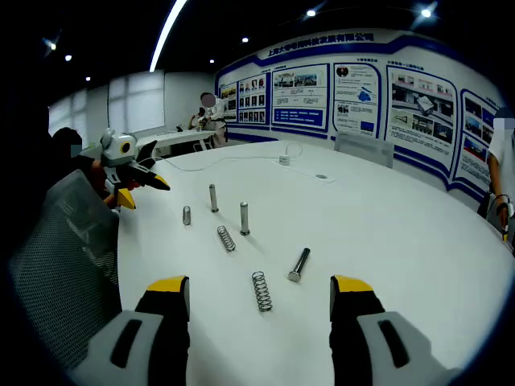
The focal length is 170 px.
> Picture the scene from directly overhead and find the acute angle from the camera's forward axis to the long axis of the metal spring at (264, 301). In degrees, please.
11
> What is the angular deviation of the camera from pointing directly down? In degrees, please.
65
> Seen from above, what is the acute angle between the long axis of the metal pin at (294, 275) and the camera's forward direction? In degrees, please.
27
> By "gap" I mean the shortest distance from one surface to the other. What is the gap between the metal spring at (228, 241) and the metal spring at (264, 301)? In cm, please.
5.4
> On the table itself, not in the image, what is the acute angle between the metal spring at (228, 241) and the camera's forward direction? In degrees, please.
30
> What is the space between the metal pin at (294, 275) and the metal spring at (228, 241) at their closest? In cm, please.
9.0
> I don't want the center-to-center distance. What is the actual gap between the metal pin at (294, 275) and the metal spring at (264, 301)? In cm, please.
3.0
